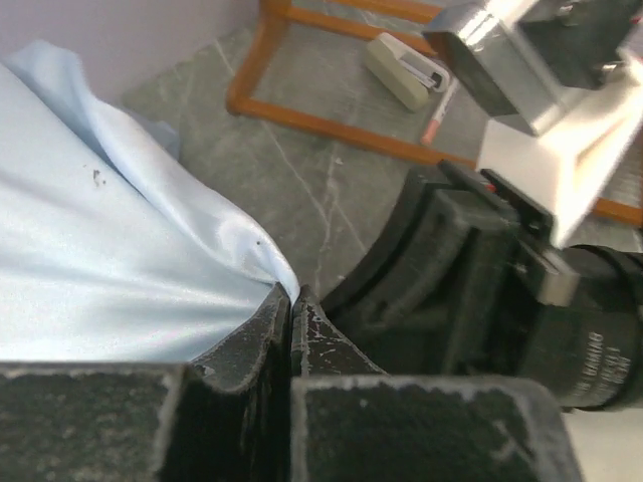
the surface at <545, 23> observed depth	0.108 m
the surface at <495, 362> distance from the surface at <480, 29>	0.096 m
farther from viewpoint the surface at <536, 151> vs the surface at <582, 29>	The surface at <536, 151>
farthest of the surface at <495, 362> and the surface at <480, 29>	The surface at <495, 362>
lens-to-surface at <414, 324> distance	0.134 m
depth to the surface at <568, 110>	0.121 m
